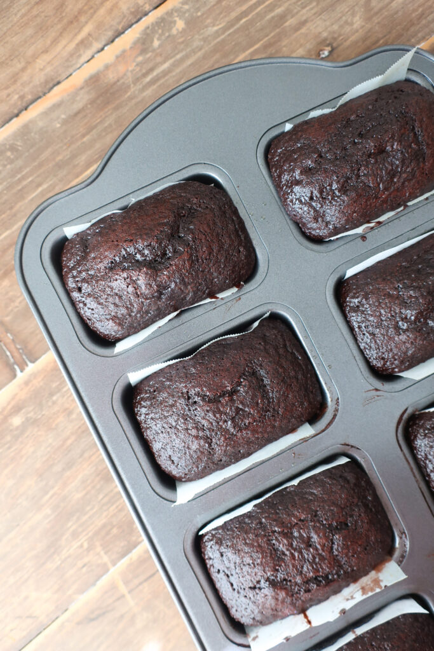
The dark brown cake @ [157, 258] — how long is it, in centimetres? Roughly 9.2 centimetres.
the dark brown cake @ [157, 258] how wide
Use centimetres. Roughly 5.6 centimetres.
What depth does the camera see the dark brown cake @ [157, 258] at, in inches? Roughly 12.0 inches.
